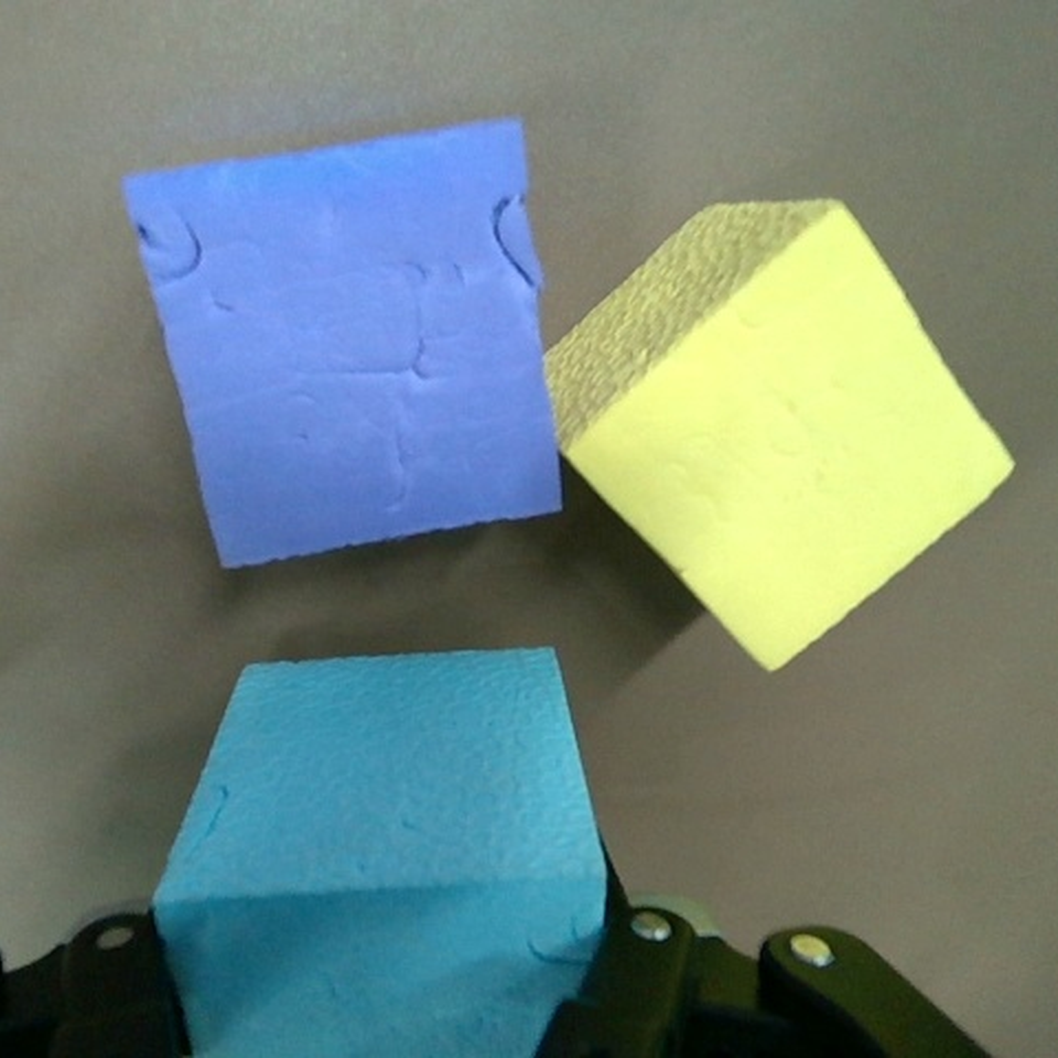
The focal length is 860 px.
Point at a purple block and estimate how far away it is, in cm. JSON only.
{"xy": [344, 331], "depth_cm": 13.0}
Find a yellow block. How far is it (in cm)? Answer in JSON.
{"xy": [787, 428], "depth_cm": 14.5}
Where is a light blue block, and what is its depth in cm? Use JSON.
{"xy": [389, 851], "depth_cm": 11.2}
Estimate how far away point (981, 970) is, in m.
0.278
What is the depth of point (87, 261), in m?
0.177
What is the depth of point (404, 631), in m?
0.213
